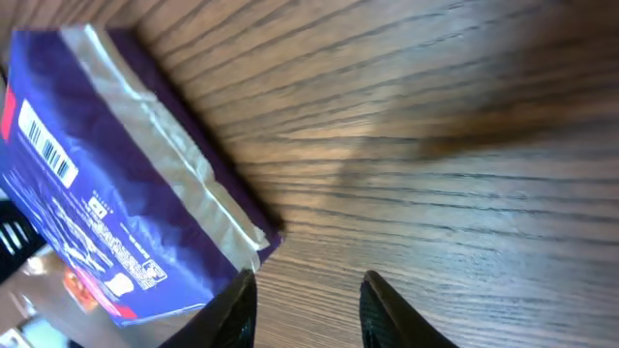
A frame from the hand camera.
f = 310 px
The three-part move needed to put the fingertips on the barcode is 11.7 centimetres left, 2.3 centimetres up and 5.9 centimetres forward.
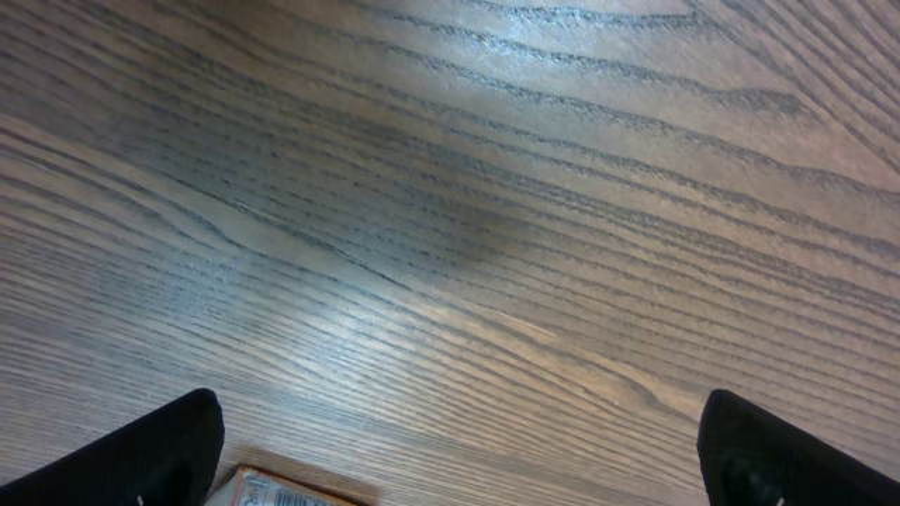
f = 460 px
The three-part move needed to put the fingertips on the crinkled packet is 8.9 centimetres left, 11.3 centimetres down and 6.7 centimetres forward.
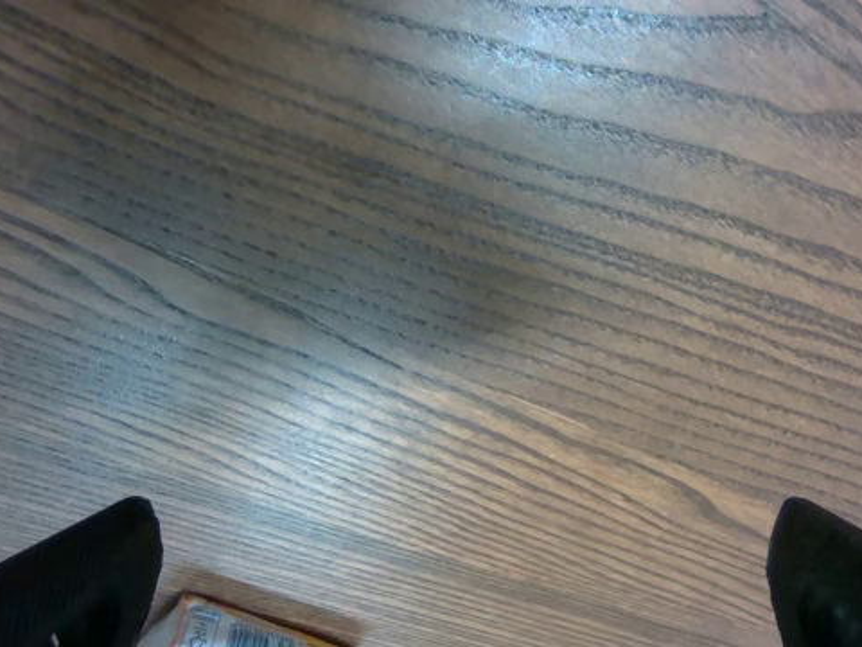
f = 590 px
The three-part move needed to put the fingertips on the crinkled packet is 8.8 centimetres left, 11.3 centimetres down and 6.7 centimetres forward.
